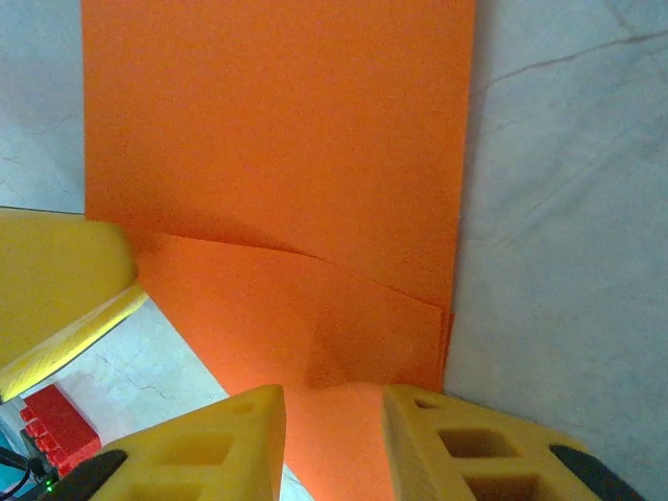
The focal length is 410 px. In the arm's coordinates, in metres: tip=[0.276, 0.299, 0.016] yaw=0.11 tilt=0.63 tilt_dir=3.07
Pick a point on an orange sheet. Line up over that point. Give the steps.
Orange sheet: at (293, 320)
Going straight down, the gripper lands at: (341, 400)
Error right in the image: about -0.013 m
Error up in the image: about 0.017 m
Image right, in the arm's axes = (cos(yaw), sin(yaw)) = (cos(0.11), sin(0.11)) = (0.994, 0.110)
Image up, in the arm's axes = (-sin(yaw), cos(yaw)) = (-0.110, 0.994)
Move = error right * image right + error up * image up = -0.013 * (0.994, 0.110) + 0.017 * (-0.110, 0.994) = (-0.015, 0.015) m
Target = tip + move = (0.276, 0.299) + (-0.015, 0.015) = (0.261, 0.314) m
Length of the move = sqrt((-0.015)^2 + 0.015^2) = 0.021 m
Already lined up (within 0.02 m)? 0.021 >= 0.02, so no
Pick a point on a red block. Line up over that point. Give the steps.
Red block: at (64, 435)
Going straight down, the gripper lands at: (341, 400)
Error right in the image: about -0.219 m
Error up in the image: about -0.136 m
Image right, in the arm's axes = (cos(yaw), sin(yaw)) = (cos(0.11), sin(0.11)) = (0.994, 0.110)
Image up, in the arm's axes = (-sin(yaw), cos(yaw)) = (-0.110, 0.994)
Move = error right * image right + error up * image up = -0.219 * (0.994, 0.110) + (-0.136) * (-0.110, 0.994) = (-0.203, -0.159) m
Target = tip + move = (0.276, 0.299) + (-0.203, -0.159) = (0.073, 0.140) m
Length of the move = sqrt((-0.203)^2 + (-0.159)^2) = 0.258 m
Already lined up (within 0.02 m)? 0.258 >= 0.02, so no
